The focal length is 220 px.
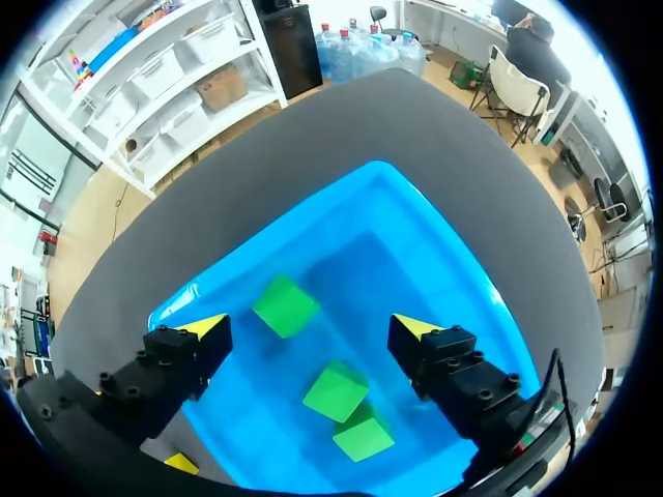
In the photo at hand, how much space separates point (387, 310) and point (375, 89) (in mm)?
272

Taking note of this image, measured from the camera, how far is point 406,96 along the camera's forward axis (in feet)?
0.735

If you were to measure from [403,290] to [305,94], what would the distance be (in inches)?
61.73

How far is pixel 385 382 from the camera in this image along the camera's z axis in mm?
130

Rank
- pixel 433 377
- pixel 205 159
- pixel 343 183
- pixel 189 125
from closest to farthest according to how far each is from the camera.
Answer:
pixel 433 377, pixel 343 183, pixel 205 159, pixel 189 125

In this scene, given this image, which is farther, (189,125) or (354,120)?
(189,125)

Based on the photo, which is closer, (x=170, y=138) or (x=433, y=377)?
(x=433, y=377)

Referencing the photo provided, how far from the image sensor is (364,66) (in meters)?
0.959

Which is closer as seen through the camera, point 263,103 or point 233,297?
point 233,297

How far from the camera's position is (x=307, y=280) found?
0.164m

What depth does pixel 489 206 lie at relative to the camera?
0.161m

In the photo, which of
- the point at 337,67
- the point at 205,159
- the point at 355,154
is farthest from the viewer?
the point at 337,67

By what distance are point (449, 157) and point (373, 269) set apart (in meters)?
0.144

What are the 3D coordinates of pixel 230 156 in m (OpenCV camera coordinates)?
(-0.103, -0.100, 0.228)

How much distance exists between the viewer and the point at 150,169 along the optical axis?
0.996m

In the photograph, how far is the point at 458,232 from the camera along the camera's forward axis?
0.522 feet

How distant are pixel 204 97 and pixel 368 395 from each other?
4.890 ft

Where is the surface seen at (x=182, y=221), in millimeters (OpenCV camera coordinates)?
(-150, -23, 209)

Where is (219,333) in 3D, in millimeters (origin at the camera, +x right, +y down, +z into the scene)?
(-51, 47, 97)

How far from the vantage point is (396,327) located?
99mm

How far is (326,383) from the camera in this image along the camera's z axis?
0.114 meters

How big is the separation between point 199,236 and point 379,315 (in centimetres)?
18.1

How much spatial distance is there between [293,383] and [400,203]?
0.145 meters
